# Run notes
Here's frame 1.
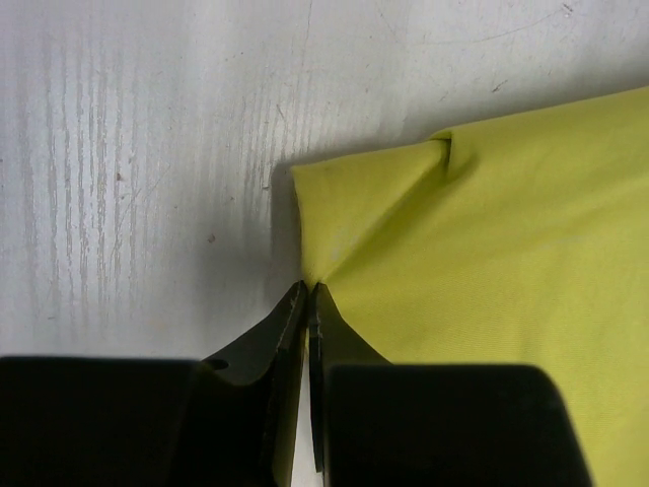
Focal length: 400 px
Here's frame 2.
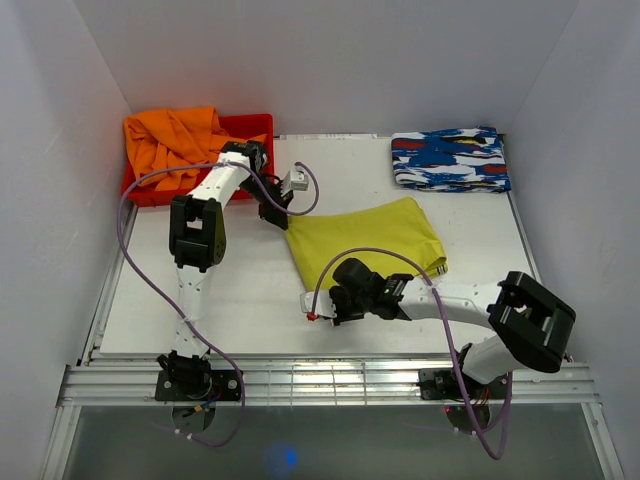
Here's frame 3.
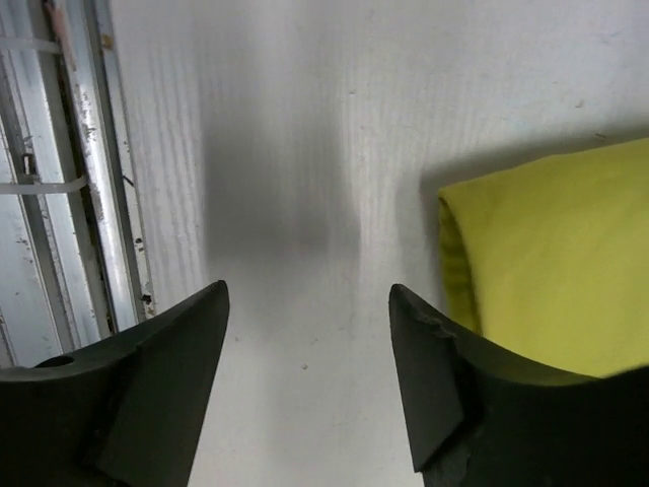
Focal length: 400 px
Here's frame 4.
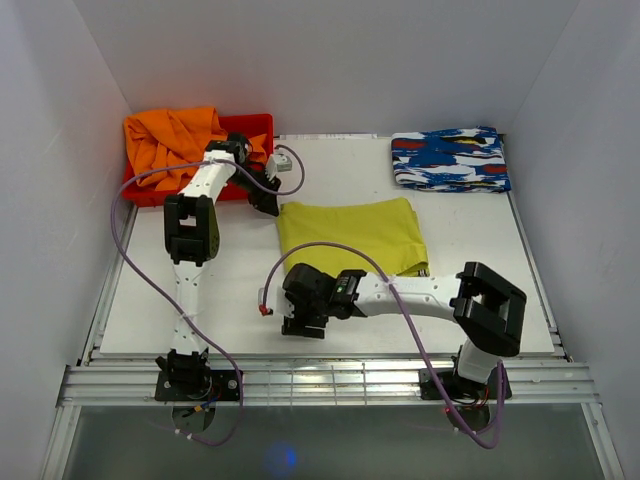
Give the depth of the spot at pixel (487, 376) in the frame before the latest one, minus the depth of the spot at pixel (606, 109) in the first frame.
-9.0cm.
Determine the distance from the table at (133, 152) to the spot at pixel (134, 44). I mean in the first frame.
Approximately 3.4cm.
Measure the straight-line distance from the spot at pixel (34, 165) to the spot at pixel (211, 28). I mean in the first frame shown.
Approximately 7.3cm.
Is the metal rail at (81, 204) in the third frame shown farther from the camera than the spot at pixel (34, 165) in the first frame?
Yes.
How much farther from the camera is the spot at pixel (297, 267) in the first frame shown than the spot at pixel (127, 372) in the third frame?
9.0cm.
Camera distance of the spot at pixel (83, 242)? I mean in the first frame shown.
Approximately 13.8cm.
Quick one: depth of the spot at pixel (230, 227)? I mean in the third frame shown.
Approximately 17.3cm.
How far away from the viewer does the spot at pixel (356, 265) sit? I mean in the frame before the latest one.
Approximately 18.7cm.
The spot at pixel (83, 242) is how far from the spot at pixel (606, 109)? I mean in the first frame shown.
Approximately 20.6cm.
